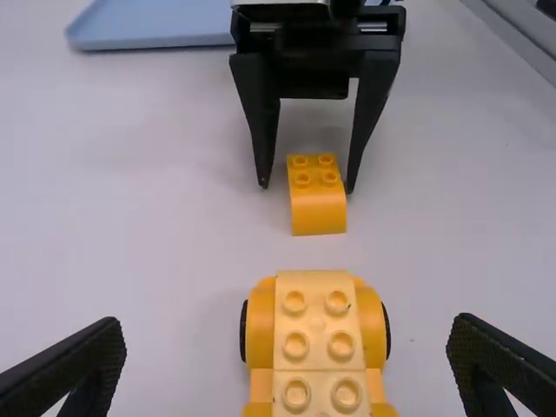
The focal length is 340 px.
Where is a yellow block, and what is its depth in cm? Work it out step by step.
Position in the image: (317, 195)
Endpoints: (290, 195), (344, 192)
Size in pixels = √((344 − 290)² + (195 − 192)²) = 54 px
True size ≈ 3.1 cm
Distance from the camera = focal length × true size ÷ size in pixels = 340 × 3.1 ÷ 54 = 19.5 cm
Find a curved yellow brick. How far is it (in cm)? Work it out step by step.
Position in the image: (371, 316)
Endpoints: (367, 287), (378, 367)
Size in pixels = √((378 − 367)² + (367 − 287)²) = 81 px
True size ≈ 3.1 cm
Distance from the camera = focal length × true size ÷ size in pixels = 340 × 3.1 ÷ 81 = 13.0 cm
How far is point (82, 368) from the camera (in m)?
0.076
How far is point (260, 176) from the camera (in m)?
0.215
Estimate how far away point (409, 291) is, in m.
0.177
